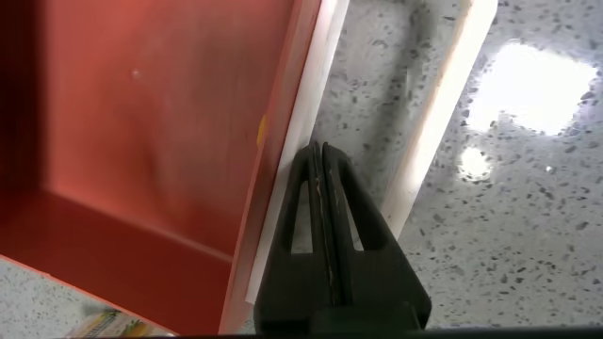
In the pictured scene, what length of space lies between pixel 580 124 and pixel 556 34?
41 mm

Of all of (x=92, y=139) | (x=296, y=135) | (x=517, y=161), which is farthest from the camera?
(x=92, y=139)

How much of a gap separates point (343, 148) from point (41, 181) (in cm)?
19.5

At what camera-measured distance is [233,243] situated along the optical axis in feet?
0.606

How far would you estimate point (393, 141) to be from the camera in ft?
0.505

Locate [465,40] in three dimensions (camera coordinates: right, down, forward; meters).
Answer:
(0.057, -0.043, 0.101)

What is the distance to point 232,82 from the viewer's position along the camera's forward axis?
6.21 inches

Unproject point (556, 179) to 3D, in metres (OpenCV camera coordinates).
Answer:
(0.122, 0.005, 0.141)

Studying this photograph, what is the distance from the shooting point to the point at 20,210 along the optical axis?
0.179 metres

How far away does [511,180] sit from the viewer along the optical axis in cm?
14.5

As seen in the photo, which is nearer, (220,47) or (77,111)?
(220,47)

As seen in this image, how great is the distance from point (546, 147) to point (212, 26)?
17.0 centimetres

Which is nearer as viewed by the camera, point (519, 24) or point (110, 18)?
point (519, 24)

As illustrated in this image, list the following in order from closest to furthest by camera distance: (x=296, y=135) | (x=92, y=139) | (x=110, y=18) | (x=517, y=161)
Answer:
1. (x=296, y=135)
2. (x=517, y=161)
3. (x=110, y=18)
4. (x=92, y=139)

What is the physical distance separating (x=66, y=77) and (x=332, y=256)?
0.191 m

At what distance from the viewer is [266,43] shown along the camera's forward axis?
0.490 ft

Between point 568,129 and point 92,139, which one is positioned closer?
point 568,129

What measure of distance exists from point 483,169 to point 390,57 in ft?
0.232

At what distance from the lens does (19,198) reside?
0.611 feet

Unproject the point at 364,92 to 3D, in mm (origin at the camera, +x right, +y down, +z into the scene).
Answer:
(34, -38, 151)

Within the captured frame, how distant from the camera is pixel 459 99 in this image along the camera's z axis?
0.467 feet

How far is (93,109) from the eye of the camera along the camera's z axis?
0.180 metres

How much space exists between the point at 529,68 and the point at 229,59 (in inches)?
5.46
